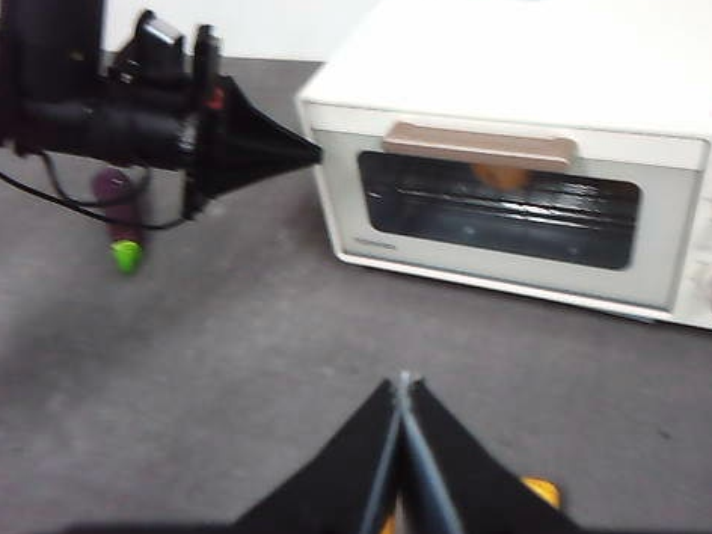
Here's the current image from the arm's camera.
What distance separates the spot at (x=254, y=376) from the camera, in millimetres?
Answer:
590
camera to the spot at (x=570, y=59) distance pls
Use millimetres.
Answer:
490
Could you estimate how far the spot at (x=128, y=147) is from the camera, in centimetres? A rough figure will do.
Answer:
47
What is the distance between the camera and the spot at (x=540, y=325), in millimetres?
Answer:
576
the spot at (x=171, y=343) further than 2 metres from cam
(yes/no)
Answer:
No
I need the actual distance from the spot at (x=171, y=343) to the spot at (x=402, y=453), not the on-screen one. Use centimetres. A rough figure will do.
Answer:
55
